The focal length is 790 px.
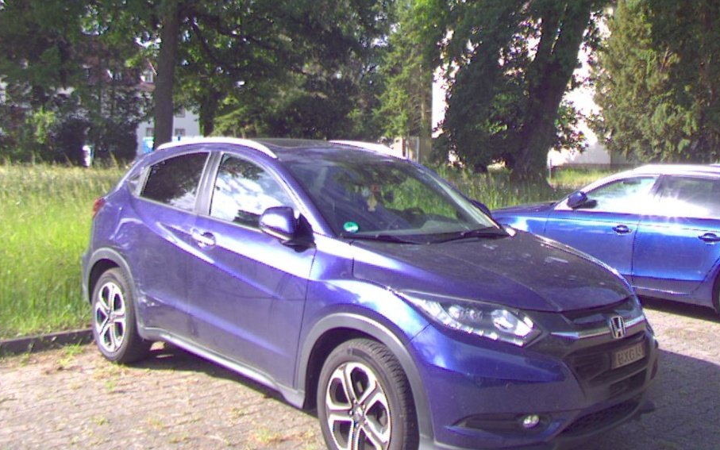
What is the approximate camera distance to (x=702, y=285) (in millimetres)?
7316

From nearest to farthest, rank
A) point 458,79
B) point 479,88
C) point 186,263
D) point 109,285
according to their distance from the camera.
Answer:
1. point 186,263
2. point 109,285
3. point 479,88
4. point 458,79

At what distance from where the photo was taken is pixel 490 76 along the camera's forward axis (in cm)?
2329

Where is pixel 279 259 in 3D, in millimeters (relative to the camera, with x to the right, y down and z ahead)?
(-432, 171, 4231)

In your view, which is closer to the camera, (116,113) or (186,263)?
(186,263)

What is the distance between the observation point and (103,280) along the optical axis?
18.9 feet

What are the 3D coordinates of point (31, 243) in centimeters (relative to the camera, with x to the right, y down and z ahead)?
(-298, 15, 715)

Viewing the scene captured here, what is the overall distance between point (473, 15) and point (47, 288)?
21.8 m

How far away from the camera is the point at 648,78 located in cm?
4118

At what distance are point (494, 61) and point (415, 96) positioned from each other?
4575 centimetres

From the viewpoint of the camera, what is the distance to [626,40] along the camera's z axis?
42.6 m

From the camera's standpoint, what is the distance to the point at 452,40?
27.3 m

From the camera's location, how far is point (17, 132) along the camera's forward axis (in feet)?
137

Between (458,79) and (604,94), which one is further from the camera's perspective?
(604,94)

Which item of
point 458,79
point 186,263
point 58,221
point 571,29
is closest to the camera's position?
point 186,263

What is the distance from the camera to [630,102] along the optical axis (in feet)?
144

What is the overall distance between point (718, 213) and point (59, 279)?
5.91 meters

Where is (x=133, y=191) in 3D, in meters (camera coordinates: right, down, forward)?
(-1.62, -0.23, 5.63)

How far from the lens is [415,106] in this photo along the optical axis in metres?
72.8

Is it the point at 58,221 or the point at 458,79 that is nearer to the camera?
the point at 58,221

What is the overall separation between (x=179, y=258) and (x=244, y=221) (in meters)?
0.62

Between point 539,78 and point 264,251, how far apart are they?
65.6 feet

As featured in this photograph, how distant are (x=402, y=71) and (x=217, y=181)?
65.5 metres
